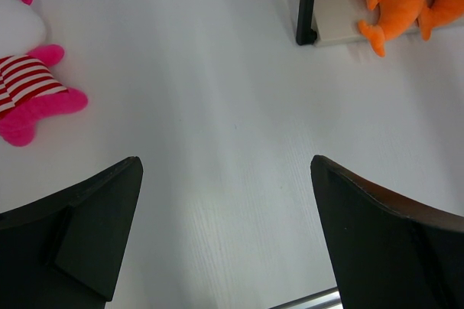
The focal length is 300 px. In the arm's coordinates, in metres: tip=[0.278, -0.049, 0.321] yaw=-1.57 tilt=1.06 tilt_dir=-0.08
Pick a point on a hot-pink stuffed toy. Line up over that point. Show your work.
Hot-pink stuffed toy: at (16, 86)
Where the gripper would land: (199, 175)
Error right in the picture: about -0.224 m
Error up in the picture: about 0.101 m
Picture right, in the arm's axes = (cos(yaw), sin(yaw)) = (cos(-1.57), sin(-1.57)) = (0.001, -1.000)
Picture up, in the arm's axes = (-sin(yaw), cos(yaw)) = (1.000, 0.001)
Move = error right * picture right + error up * picture up = -0.224 * (0.001, -1.000) + 0.101 * (1.000, 0.001) = (0.101, 0.224) m
Target = tip + move = (0.278, -0.049) + (0.101, 0.224) = (0.379, 0.175) m
Length of the move = sqrt(0.101^2 + 0.224^2) = 0.246 m
Lined up before the move (within 0.02 m)? 0.246 >= 0.02, so no
